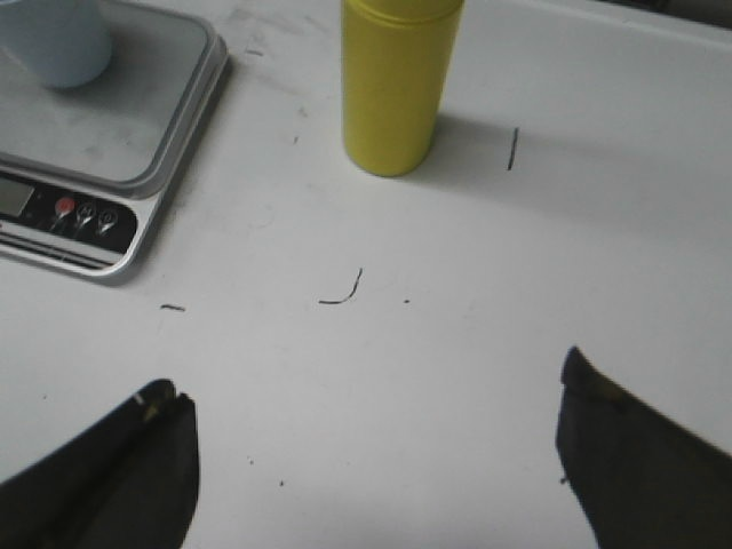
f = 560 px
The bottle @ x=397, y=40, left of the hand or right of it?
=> From what I can see, right.
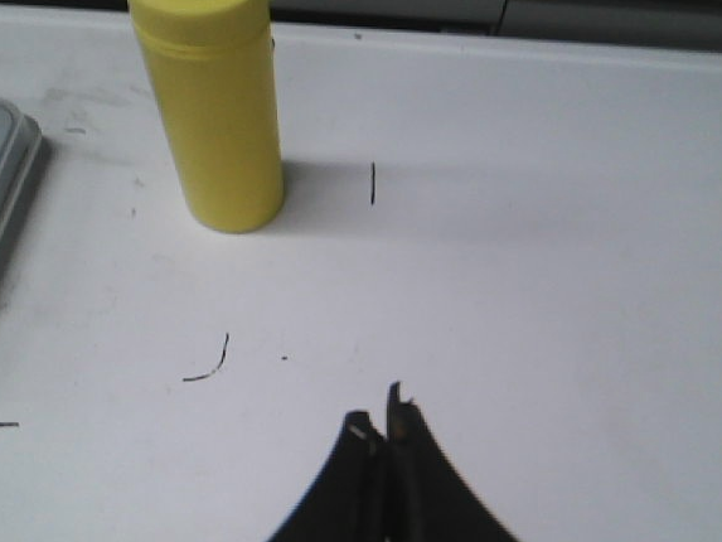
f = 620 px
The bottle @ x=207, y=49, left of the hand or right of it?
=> From what I can see, left.
